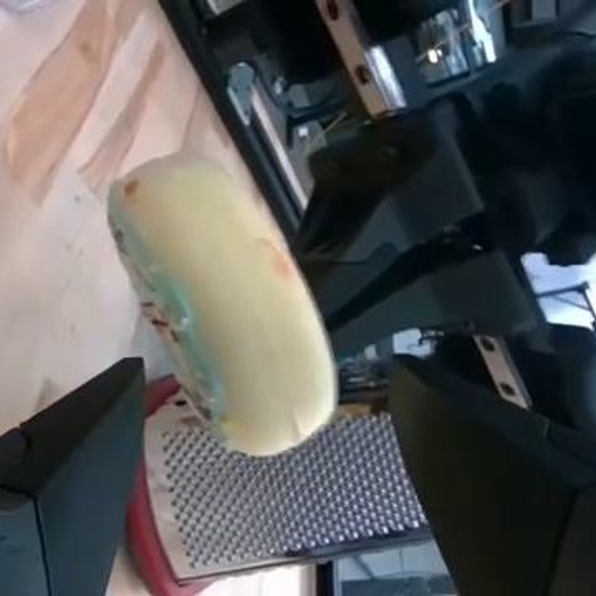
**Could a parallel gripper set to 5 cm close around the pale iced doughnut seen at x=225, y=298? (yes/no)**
Yes

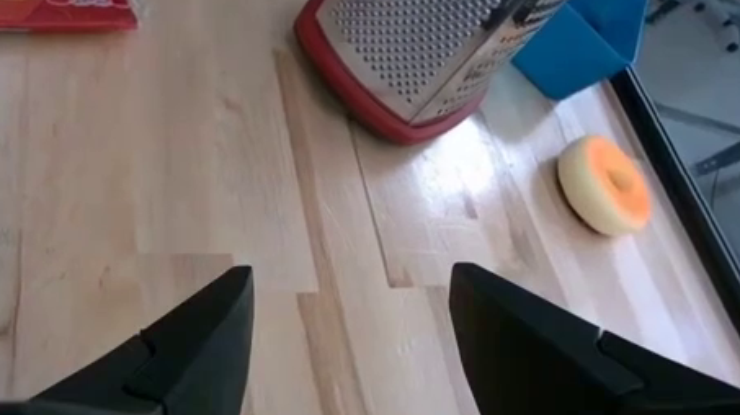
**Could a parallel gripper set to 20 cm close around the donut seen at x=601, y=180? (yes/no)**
Yes

